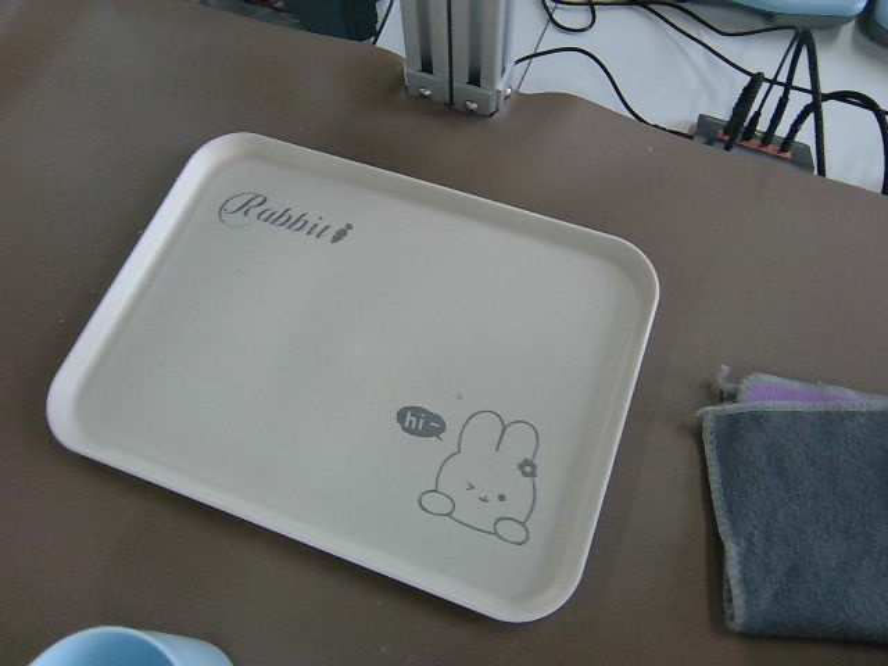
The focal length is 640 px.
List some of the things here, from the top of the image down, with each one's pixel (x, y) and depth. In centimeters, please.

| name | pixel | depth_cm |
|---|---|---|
| aluminum profile post | [457, 52] | 39.0 |
| white rectangular tray | [425, 386] | 36.4 |
| purple cloth | [756, 387] | 34.6 |
| gray cloth | [799, 489] | 32.7 |

